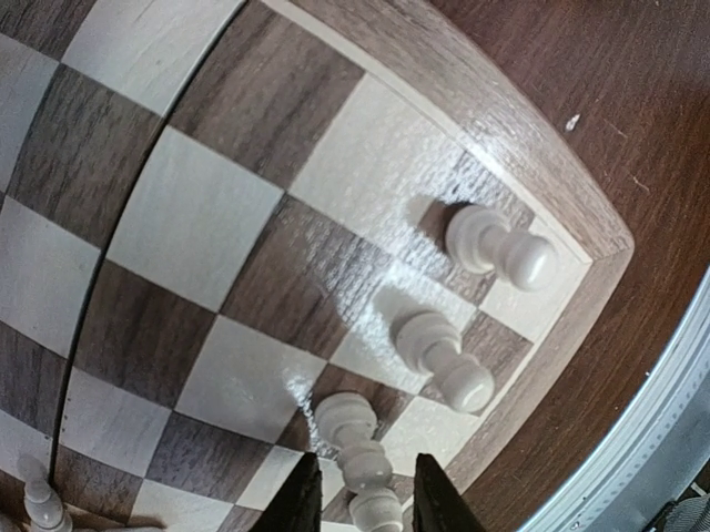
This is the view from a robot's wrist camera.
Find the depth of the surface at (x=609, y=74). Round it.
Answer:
0.12 metres
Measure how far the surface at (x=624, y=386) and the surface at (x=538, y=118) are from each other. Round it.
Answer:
0.19 metres
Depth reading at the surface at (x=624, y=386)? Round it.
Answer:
0.19 metres
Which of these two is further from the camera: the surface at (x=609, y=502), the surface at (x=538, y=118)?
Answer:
the surface at (x=609, y=502)
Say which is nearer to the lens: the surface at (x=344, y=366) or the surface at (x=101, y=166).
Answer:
the surface at (x=101, y=166)
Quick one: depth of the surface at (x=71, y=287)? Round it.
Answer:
0.07 metres
